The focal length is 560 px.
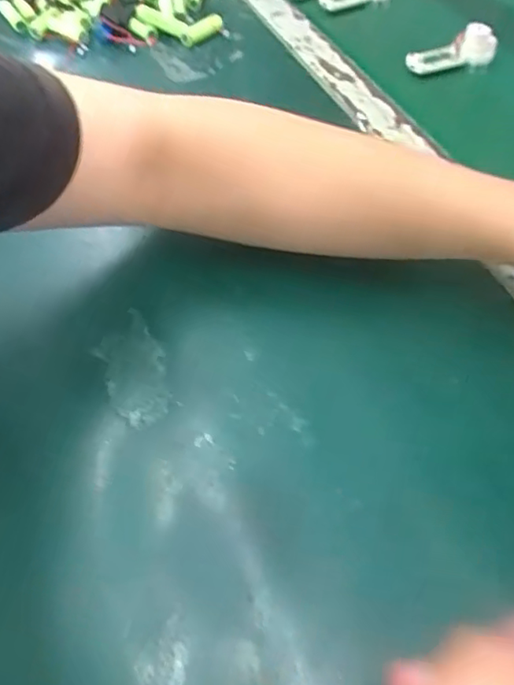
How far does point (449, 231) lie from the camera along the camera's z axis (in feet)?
1.080

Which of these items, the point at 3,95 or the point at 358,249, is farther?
the point at 358,249

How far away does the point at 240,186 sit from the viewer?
1.099 feet

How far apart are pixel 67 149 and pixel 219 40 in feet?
1.175

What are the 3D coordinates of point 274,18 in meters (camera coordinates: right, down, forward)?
(0.019, -0.351, 0.606)

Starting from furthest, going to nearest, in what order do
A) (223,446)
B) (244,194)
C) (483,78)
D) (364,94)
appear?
1. (483,78)
2. (364,94)
3. (244,194)
4. (223,446)

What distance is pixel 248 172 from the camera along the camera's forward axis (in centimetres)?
33.3

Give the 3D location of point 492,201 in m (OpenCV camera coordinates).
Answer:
(0.132, -0.079, 0.314)

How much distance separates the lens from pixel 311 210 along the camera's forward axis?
1.112ft

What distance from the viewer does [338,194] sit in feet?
1.087

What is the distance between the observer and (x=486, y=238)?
1.068 feet

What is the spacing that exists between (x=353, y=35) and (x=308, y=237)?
17.10 inches

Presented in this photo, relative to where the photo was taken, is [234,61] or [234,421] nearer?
[234,421]

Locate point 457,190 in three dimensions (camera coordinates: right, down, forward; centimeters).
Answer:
(11.3, -8.6, 31.6)

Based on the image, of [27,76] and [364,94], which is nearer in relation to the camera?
[27,76]

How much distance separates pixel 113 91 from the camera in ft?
1.034

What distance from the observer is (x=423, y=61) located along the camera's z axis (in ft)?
1.803

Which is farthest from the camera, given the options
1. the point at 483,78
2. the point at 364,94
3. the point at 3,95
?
the point at 483,78

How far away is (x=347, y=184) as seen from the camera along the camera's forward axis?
328 millimetres

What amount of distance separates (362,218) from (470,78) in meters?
0.343

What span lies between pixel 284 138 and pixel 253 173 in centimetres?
2.7

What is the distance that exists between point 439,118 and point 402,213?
358 millimetres

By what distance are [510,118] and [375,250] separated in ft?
1.209
